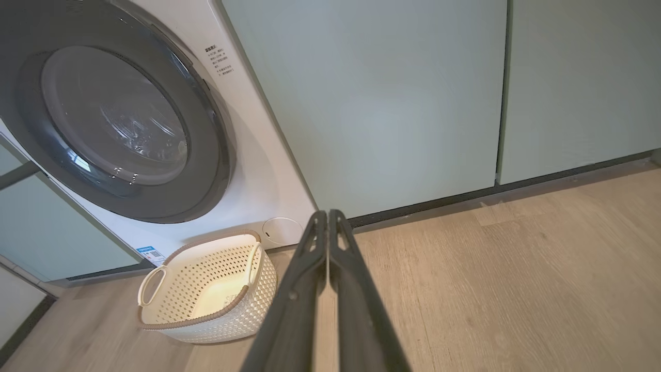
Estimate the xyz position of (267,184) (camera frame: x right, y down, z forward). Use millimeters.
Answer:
(-140, -2, 588)

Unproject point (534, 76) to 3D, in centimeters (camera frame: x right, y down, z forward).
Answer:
(36.8, -19.4, 43.2)

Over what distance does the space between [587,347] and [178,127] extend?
0.818 m

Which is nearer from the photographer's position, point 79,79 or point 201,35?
point 201,35

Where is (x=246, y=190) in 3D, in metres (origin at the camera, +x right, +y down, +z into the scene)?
(-0.193, 0.012, 0.600)

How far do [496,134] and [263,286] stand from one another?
0.592m

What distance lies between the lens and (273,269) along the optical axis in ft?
2.129

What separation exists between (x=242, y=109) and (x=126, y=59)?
0.666ft

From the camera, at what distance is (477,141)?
51.1cm

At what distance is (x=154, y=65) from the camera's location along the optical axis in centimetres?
41.0

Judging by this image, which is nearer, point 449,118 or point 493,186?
point 449,118

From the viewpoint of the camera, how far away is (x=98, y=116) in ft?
1.703

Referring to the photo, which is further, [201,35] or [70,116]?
[70,116]

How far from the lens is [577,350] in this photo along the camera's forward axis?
0.371 metres

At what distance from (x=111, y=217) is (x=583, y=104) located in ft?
3.721

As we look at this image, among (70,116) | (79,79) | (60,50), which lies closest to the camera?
(60,50)

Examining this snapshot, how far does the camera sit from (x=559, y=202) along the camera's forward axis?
1.919 feet

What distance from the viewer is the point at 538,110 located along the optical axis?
0.469m

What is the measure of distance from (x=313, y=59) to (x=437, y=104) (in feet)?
0.787

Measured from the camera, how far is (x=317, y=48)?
0.412m

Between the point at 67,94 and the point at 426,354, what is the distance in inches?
33.95

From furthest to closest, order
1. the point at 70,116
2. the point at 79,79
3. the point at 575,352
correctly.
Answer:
the point at 70,116
the point at 79,79
the point at 575,352

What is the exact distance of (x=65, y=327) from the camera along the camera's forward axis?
0.848 metres
